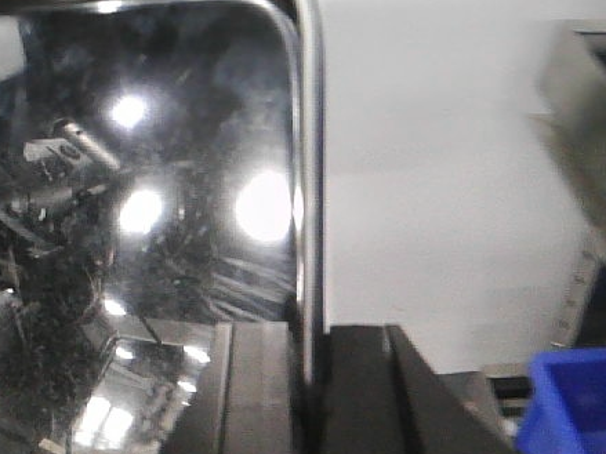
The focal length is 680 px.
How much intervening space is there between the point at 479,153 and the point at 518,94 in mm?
85

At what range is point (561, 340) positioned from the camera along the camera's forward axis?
100.9cm

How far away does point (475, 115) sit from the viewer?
755mm

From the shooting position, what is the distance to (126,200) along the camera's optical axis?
0.536ft

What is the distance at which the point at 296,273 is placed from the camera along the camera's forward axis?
14.8 centimetres

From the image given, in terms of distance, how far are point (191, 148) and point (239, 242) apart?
2.5 cm

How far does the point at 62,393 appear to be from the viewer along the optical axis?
6.62 inches

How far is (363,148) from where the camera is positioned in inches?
30.94

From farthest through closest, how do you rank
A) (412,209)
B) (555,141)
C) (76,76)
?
(412,209)
(555,141)
(76,76)

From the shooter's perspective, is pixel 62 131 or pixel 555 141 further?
pixel 555 141

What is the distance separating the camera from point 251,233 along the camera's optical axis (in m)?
0.16

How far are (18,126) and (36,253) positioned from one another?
0.104 ft

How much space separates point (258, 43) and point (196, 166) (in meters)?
0.03

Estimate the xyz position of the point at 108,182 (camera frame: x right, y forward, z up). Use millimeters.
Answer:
(-47, 165, 11)

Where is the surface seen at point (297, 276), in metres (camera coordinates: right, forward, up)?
(-0.001, 0.147, -0.011)

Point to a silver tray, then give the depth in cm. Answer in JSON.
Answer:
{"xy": [105, 155], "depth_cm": 16.4}

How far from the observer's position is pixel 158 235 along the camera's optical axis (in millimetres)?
162

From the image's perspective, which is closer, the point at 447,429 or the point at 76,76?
the point at 447,429
